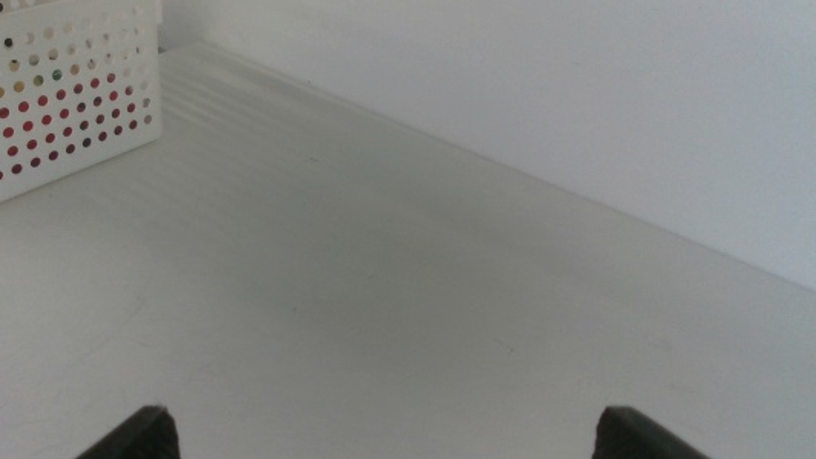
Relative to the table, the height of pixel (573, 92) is 3.4 in.
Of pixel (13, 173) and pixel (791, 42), pixel (13, 173) is lower.
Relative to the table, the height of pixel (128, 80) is 2.8 in.
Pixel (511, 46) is 4.2 in above the table.
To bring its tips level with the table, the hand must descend 8.3 in.
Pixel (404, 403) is 0.0 in above the table.
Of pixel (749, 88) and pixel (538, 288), pixel (538, 288) is lower.
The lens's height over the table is 12.1 in.
